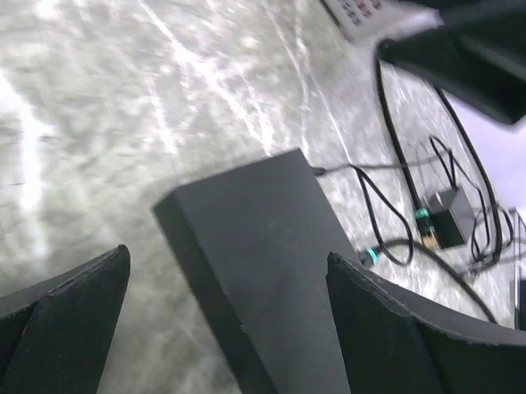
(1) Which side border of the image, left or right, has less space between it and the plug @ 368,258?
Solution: right
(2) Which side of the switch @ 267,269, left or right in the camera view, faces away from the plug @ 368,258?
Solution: left
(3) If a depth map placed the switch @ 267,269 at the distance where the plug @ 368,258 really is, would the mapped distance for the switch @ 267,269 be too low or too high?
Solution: too high
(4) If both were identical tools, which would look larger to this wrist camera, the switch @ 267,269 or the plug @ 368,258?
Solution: the switch
